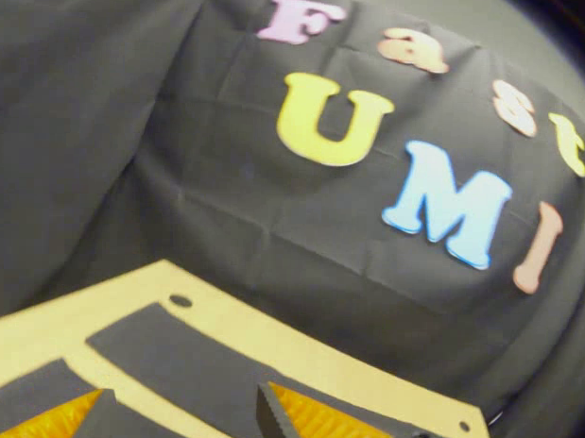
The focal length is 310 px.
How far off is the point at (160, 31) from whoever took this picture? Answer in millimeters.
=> Roughly 978 millimeters.
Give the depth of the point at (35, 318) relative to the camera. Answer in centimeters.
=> The depth is 35.3 centimeters.
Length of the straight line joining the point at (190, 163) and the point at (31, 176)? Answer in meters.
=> Roughly 0.583 meters in a straight line.
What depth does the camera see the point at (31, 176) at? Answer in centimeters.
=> About 69.5 centimeters.
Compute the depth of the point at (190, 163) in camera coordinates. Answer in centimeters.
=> That's 108.1 centimeters.
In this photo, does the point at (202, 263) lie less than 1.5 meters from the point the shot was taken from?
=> Yes
